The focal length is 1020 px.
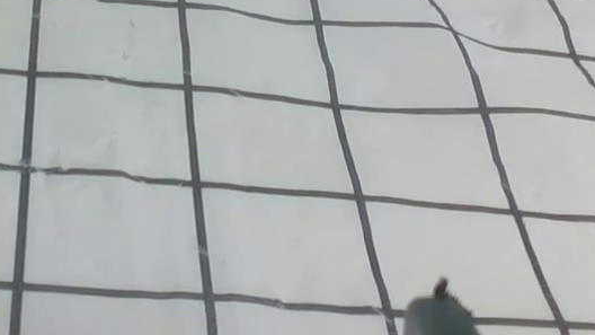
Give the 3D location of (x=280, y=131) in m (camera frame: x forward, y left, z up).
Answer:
(0.347, 0.006, 0.012)

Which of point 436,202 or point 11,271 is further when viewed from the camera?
point 436,202

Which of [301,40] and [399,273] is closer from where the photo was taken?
[399,273]

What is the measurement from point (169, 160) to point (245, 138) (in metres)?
0.030

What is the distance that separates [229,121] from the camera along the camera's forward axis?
1.132 feet

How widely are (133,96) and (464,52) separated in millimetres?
137

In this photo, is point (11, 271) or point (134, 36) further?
point (134, 36)

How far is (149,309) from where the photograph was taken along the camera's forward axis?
283 mm

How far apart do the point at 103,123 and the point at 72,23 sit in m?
0.054

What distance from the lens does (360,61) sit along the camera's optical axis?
1.270 feet

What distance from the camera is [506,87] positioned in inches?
15.61

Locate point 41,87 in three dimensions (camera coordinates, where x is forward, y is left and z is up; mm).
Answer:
(335, 86, 27)

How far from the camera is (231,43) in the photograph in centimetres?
37.7

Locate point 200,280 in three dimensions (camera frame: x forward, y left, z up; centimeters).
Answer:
(29.4, 2.8, -3.3)

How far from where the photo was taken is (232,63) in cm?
36.8

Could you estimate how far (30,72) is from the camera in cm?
33.9

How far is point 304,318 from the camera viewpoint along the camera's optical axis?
29.4 centimetres

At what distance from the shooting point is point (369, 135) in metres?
0.358

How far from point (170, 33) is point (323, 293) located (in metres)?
0.123

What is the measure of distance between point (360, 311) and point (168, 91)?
103 mm

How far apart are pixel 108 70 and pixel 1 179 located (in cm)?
6.5
